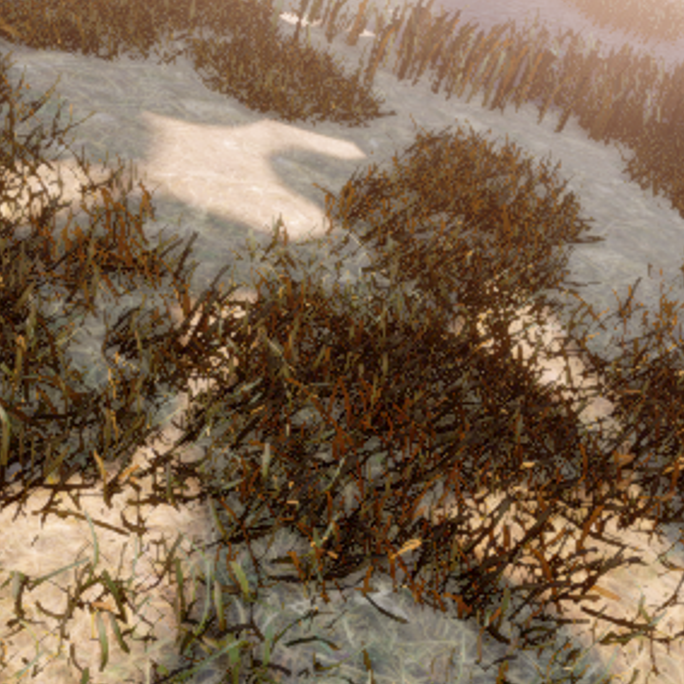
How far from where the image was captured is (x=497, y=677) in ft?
13.0

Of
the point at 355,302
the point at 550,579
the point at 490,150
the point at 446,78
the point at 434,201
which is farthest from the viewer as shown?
the point at 446,78

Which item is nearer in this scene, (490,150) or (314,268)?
(314,268)

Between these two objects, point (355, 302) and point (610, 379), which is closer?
point (355, 302)

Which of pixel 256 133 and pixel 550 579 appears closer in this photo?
pixel 550 579

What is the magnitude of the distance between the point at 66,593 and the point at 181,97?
6.62 meters

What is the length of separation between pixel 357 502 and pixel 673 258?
6.67 m

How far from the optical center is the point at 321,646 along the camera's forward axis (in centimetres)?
396

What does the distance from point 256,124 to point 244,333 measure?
176 inches

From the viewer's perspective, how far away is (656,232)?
10.2 m

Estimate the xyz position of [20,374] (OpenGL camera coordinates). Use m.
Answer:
(-1.92, -0.17, -4.86)

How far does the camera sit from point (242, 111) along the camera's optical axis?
30.2 feet

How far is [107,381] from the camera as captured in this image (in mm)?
5012

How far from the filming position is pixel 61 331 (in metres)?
5.01

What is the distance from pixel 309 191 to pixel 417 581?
184 inches

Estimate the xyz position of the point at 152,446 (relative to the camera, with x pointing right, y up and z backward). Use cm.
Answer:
(-109, -59, -469)

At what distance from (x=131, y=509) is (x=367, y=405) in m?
1.66

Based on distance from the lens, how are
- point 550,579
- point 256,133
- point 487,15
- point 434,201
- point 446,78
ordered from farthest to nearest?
point 487,15 → point 446,78 → point 256,133 → point 434,201 → point 550,579

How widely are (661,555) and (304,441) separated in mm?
2423

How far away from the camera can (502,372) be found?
618 centimetres

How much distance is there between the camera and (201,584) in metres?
4.06

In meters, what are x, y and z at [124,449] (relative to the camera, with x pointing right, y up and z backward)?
(-1.22, -0.58, -4.56)

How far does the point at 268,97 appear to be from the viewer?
29.8 ft
